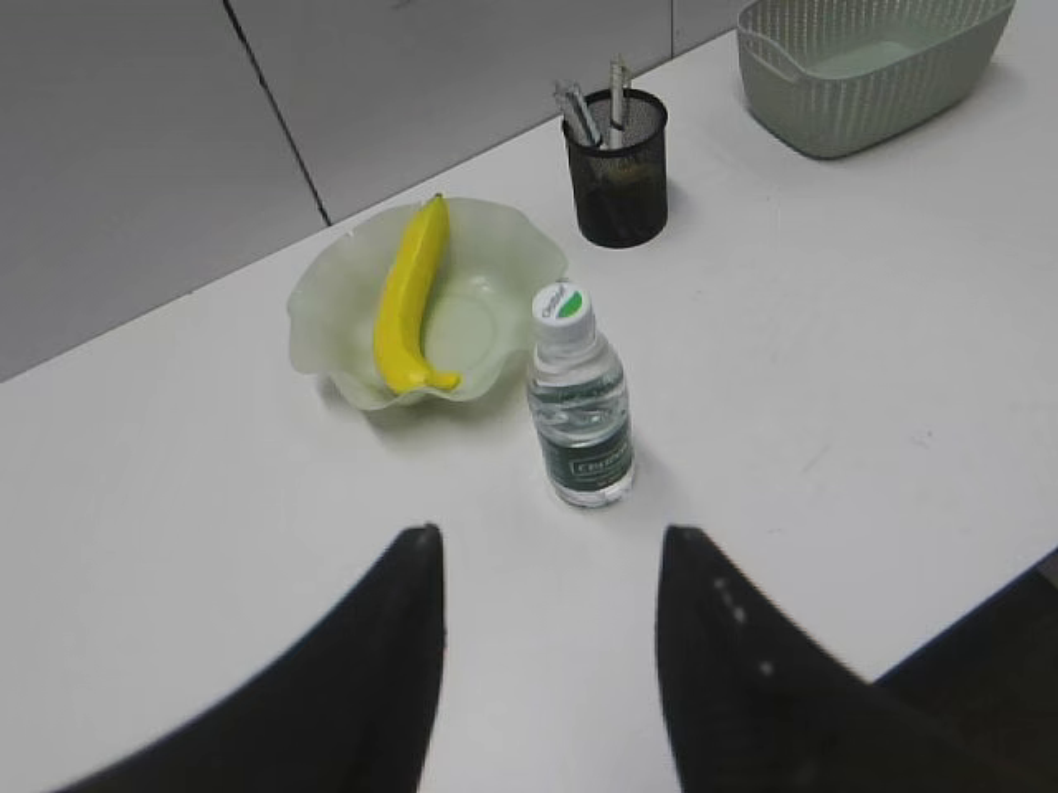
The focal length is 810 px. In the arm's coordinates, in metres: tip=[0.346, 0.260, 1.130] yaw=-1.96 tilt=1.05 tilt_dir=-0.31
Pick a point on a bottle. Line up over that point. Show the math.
Bottle: pixel (579, 395)
Spot straight below the gripper: below the picture
Gap right in the picture ≈ -0.011 m
Gap up in the picture ≈ 0.215 m
Picture right, in the arm's axes = (cos(yaw), sin(yaw)) = (cos(-1.96), sin(-1.96)) = (-0.379, -0.925)
Picture up, in the arm's axes = (-sin(yaw), cos(yaw)) = (0.925, -0.379)
Move = gap right × picture right + gap up × picture up = -0.011 × (-0.379, -0.925) + 0.215 × (0.925, -0.379) = (0.203, -0.071) m
Target = tip + move = (0.346, 0.260) + (0.203, -0.071) = (0.549, 0.189) m
Distance to move = √(0.203² + (-0.071)²) = 0.215 m
Already lined up (within 0.02 m)? 0.215 ≥ 0.02, so no
